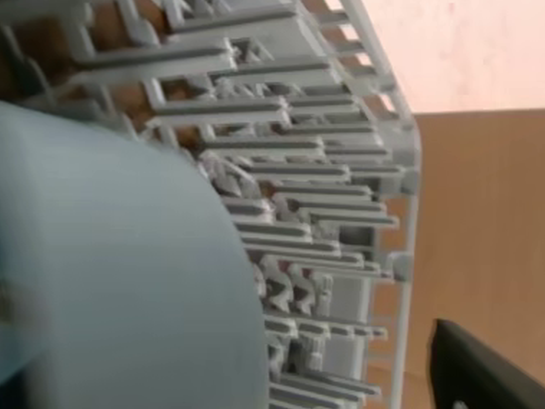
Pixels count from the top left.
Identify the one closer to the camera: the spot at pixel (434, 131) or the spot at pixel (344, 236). Looks like the spot at pixel (344, 236).
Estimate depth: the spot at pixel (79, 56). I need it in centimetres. 22.2 centimetres from the camera.
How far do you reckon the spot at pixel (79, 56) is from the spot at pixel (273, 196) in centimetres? They're about 21.3 centimetres apart.
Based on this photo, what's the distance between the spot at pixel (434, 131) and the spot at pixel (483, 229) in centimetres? Just about 17.4 centimetres.
